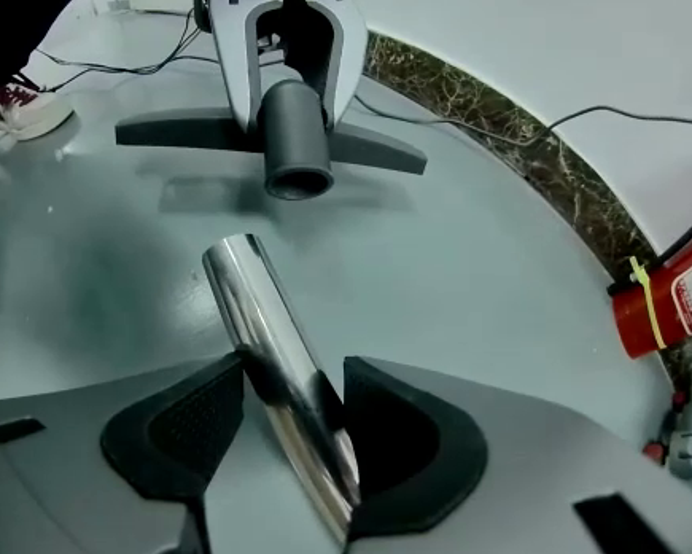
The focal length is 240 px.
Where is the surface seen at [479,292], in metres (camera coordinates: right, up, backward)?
(0.143, -0.019, -0.253)

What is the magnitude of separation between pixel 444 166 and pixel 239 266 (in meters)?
0.345

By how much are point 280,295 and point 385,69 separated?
0.535 metres

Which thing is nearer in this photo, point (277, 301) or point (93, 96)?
point (277, 301)

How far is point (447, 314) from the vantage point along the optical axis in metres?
0.230

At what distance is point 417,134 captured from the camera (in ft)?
1.159

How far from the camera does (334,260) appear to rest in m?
0.218

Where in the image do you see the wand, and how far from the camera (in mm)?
(279, 362), 94 mm

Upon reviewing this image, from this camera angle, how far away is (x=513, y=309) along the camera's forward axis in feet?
0.847

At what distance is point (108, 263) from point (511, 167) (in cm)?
61.8

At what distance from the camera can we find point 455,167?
34.0cm

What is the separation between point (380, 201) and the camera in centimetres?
26.5

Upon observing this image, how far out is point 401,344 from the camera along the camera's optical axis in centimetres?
20.5

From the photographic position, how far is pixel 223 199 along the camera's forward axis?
210 mm

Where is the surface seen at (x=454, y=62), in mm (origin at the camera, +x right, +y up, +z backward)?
(219, 373, -332)

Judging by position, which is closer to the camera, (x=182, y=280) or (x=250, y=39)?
(x=250, y=39)

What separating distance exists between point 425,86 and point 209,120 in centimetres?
45.1

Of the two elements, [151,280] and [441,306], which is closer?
[151,280]
